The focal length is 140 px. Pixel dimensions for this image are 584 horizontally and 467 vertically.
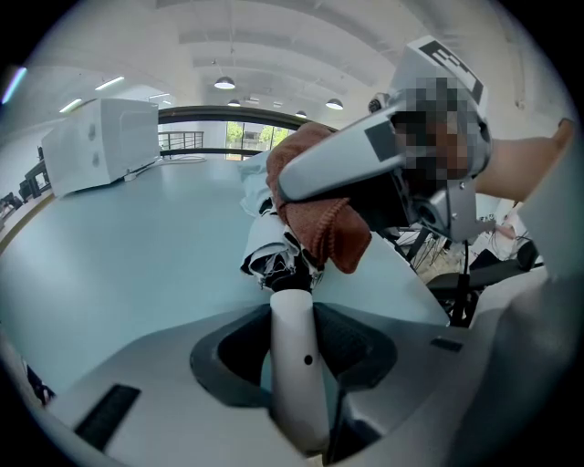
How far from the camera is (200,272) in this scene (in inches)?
4.77

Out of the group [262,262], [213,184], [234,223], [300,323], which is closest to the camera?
[300,323]

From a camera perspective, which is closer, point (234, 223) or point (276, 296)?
point (276, 296)

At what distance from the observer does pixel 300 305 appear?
92mm

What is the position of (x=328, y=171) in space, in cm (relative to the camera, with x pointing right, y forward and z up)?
(1.9, 7.1, 3.6)

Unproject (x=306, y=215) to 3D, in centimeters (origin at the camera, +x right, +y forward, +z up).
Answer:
(0.8, 8.7, 1.3)

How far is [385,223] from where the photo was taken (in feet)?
0.373

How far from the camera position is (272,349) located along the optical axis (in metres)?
0.079

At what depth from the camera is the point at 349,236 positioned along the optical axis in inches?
3.32

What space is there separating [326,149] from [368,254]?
179 millimetres

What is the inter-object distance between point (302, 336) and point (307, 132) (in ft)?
0.494

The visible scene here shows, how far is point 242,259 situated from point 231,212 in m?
0.111

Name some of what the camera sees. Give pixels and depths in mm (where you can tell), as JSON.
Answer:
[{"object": "bunched canopy", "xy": [265, 251], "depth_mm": 103}, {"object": "cloth", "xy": [318, 224]}]

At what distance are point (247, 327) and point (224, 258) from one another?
0.312ft

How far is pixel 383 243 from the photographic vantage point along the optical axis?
232 millimetres

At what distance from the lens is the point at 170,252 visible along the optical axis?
129 millimetres

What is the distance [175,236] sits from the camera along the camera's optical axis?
0.149 metres

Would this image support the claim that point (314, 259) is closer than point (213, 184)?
Yes
